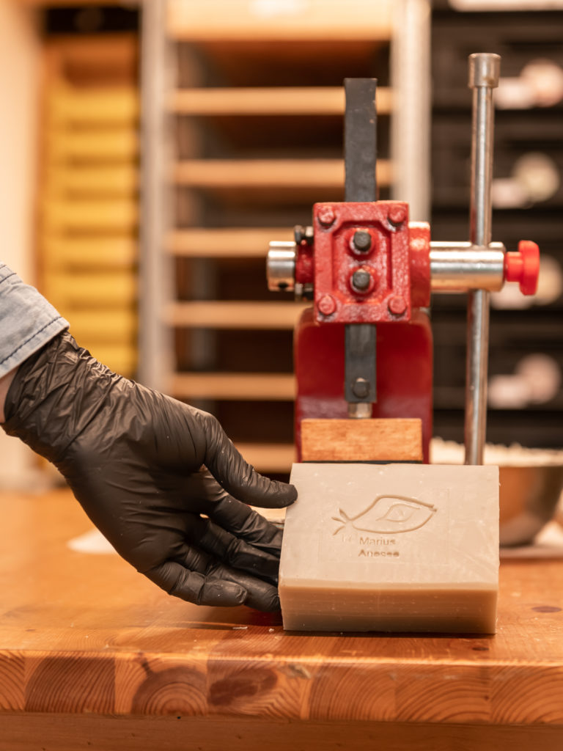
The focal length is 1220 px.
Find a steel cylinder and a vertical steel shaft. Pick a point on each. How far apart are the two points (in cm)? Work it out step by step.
Steel cylinder: pixel (466, 267), depth ≈ 70.9 cm
Vertical steel shaft: pixel (479, 236), depth ≈ 72.0 cm
Gap in the image plane ≈ 2.1 cm
Depth gap = 72.0 - 70.9 = 1.1 cm
Total distance = √(gap in the image plane² + depth gap²) = √(2.1² + 1.1²) = 2.4 cm
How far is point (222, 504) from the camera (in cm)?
68.3
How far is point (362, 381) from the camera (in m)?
0.690
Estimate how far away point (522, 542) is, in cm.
84.4
